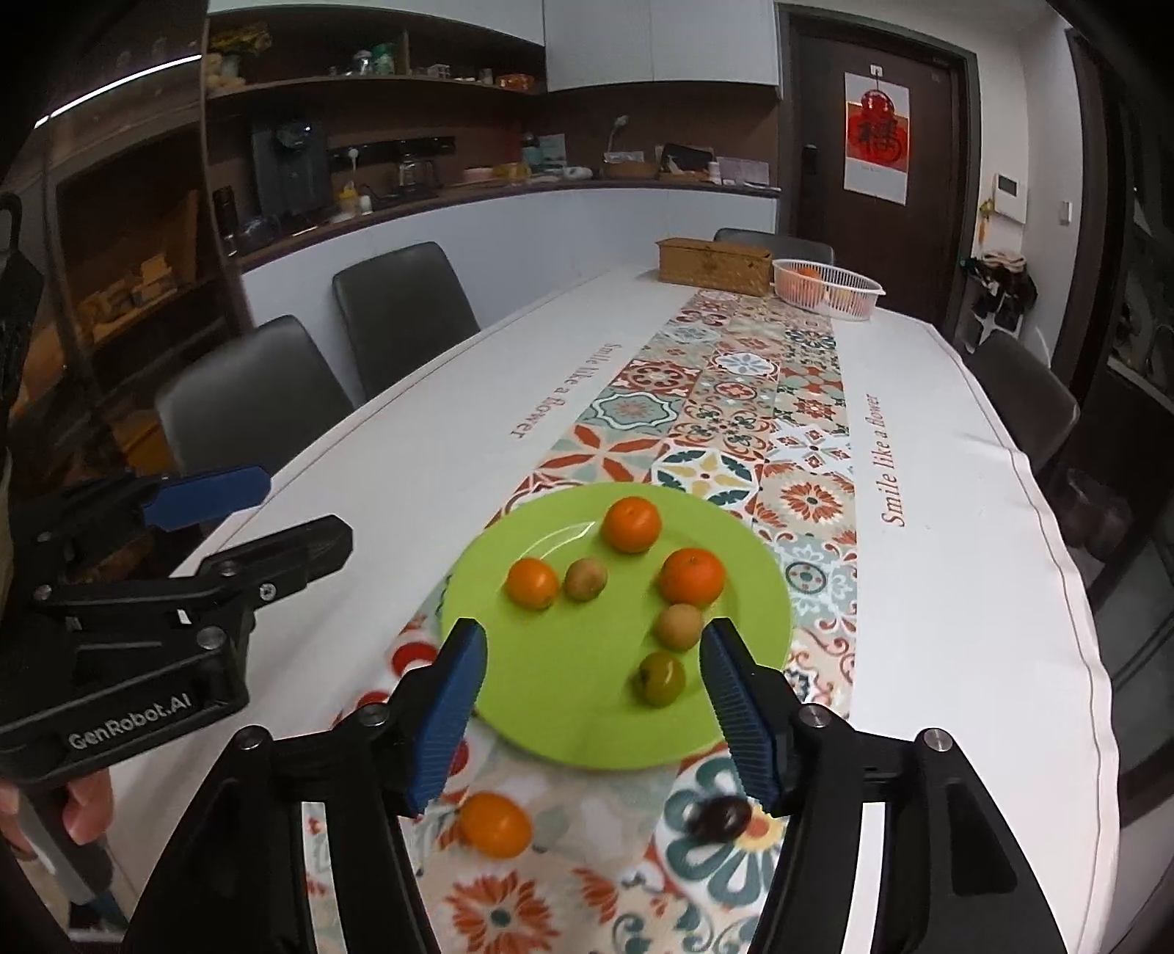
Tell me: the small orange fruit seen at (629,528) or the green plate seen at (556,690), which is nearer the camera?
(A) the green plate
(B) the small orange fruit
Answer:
(A) the green plate
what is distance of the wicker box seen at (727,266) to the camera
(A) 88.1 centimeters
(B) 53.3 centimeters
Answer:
(A) 88.1 centimeters
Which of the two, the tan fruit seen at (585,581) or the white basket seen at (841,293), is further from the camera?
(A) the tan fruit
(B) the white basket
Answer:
(B) the white basket
